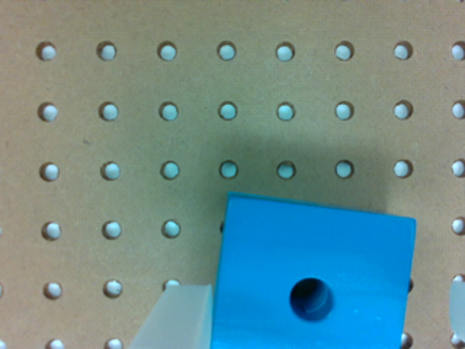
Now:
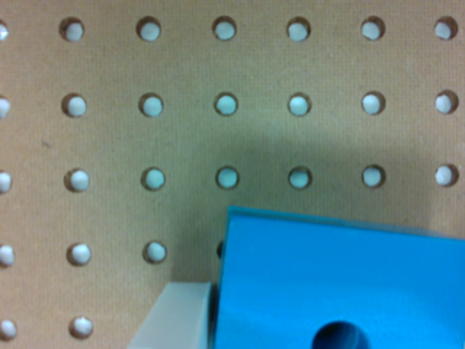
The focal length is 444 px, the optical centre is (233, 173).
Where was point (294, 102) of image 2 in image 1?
[281, 109]
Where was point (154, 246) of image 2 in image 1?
[171, 224]
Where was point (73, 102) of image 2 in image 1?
[107, 109]
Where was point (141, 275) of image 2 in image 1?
[160, 246]
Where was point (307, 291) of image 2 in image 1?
[289, 254]
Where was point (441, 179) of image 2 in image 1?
[398, 172]
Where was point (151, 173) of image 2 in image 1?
[168, 166]
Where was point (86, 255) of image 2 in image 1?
[117, 230]
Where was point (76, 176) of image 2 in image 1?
[109, 167]
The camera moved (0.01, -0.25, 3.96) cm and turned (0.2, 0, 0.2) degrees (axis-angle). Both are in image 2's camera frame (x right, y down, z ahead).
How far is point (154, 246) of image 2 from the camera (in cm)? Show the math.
Match in image 1: (171, 224)
Lens distortion: small
Without the rotation = (171, 224) rotated by (-0.2, 0, -0.2) degrees = (171, 226)
Shift in y = 226 - 246 = -20 px
Pixels from centre = 226 - 173 = 53 px
Depth = (focal length * move down - pixels from centre * move ahead) / shift = (444 * (-0.25) - 53 * 3.96) / (-20) = (-111 - 209.88) / (-20) = -320.88 / (-20) = 16.0 cm
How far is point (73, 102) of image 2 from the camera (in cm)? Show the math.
Match in image 1: (107, 109)
Lens distortion: small
Without the rotation = (107, 109) rotated by (-0.2, 0, -0.2) degrees = (107, 111)
Shift in x = 107 - 73 = 34 px
Pixels from centre = 107 - 233 = -126 px
Depth = (focal length * move right - pixels from centre * move ahead) / shift = (444 * 0.01 - (-126) * 3.96) / 34 = (4.44 - (-498.96)) / 34 = 503.4 / 34 = 14.8 cm
